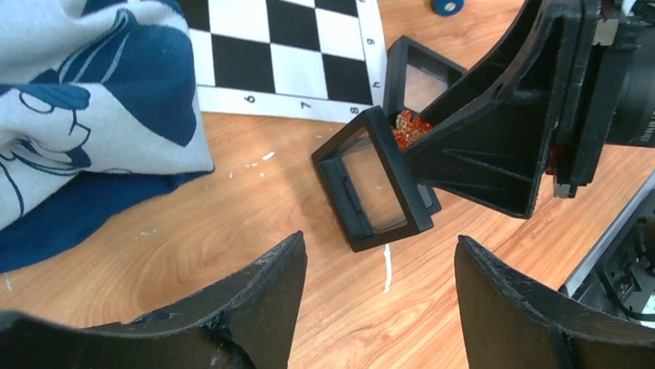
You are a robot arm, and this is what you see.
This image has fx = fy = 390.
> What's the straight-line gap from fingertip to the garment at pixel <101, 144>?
11.2 cm
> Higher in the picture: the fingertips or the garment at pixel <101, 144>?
the garment at pixel <101, 144>
